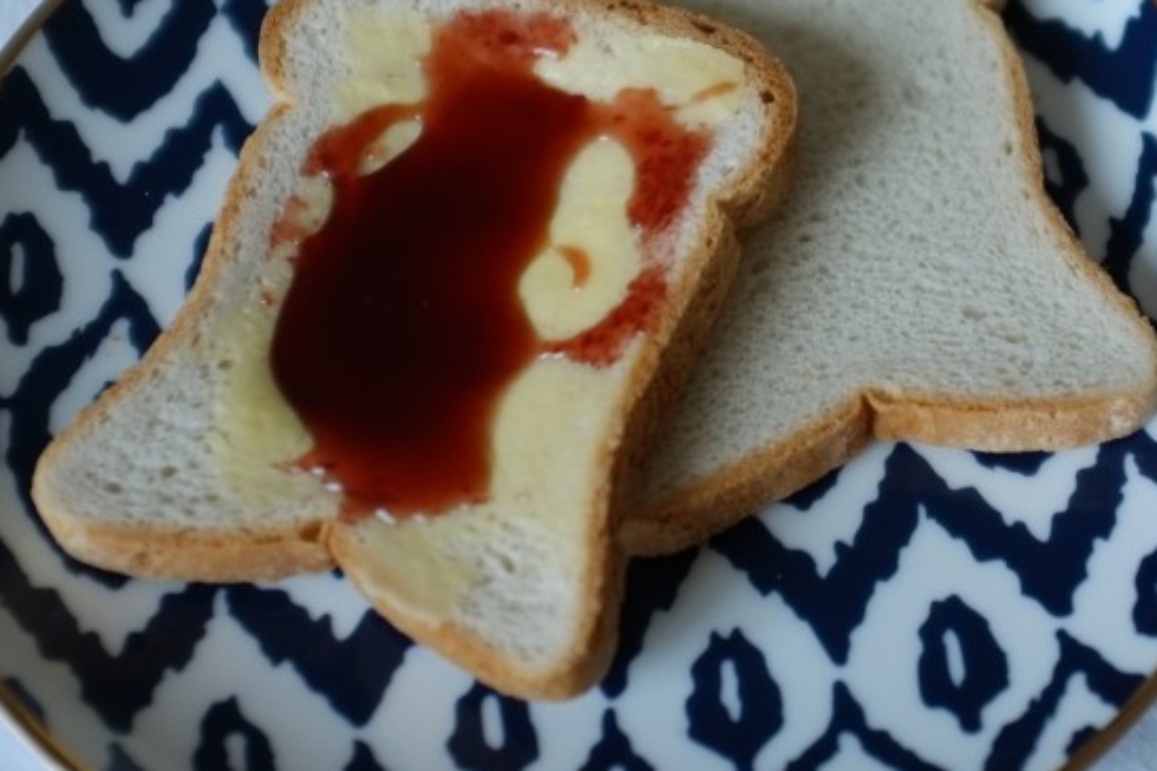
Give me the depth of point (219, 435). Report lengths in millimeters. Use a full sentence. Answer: The estimated depth of point (219, 435) from the camera is 394 mm.
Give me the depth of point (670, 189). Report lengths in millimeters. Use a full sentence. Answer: The estimated depth of point (670, 189) from the camera is 410 mm.
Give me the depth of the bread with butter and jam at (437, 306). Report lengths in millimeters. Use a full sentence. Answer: The estimated depth of the bread with butter and jam at (437, 306) from the camera is 396 mm.
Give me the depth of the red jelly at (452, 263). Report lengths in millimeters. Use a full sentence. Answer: The estimated depth of the red jelly at (452, 263) from the camera is 400 mm.
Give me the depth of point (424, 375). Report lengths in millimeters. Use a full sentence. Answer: The estimated depth of point (424, 375) from the camera is 391 mm.
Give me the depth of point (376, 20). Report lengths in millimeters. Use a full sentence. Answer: The estimated depth of point (376, 20) from the camera is 432 mm.
